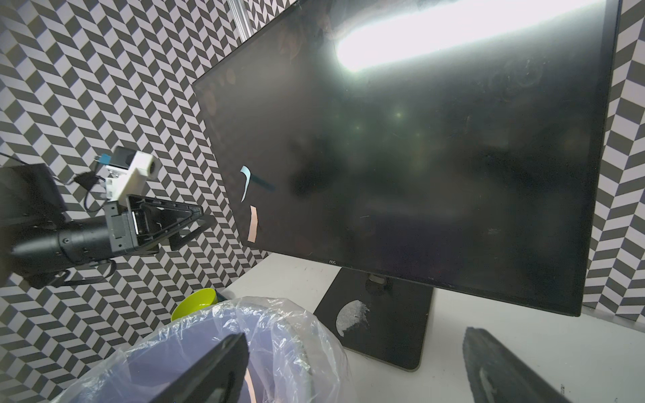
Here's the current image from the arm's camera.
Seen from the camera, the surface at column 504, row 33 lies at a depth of 18.3 cm.
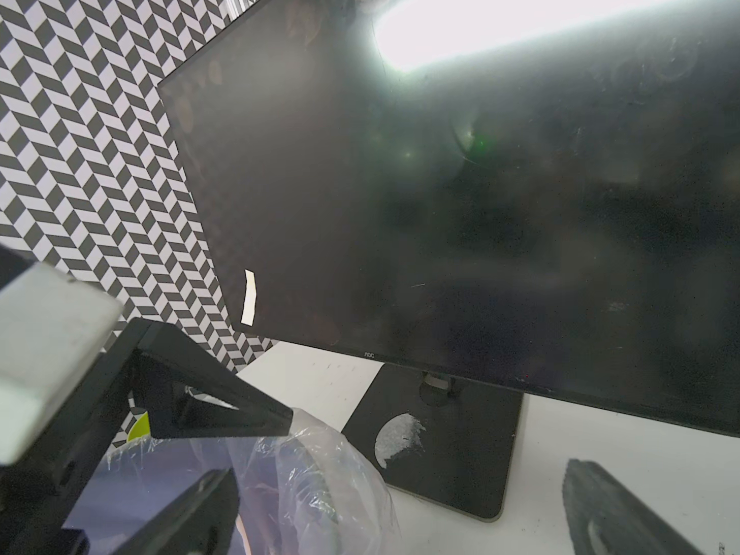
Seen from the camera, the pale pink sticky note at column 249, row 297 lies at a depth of 49.6 cm.
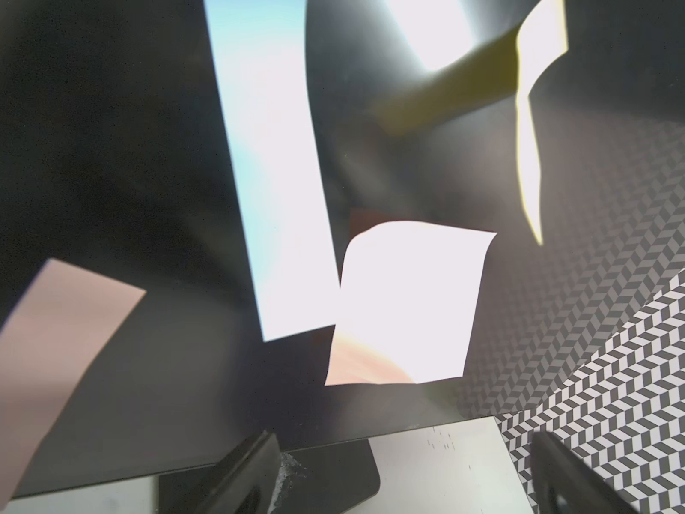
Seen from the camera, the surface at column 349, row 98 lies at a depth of 9.9 cm.
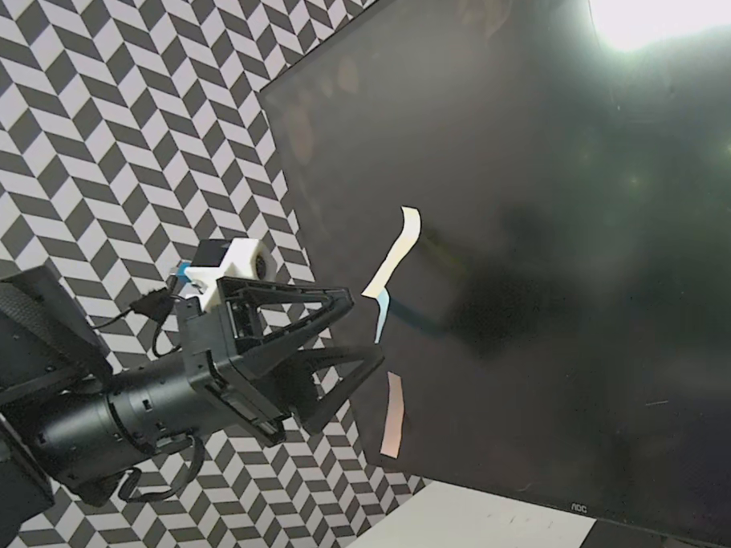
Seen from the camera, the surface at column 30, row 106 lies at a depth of 64.4 cm.
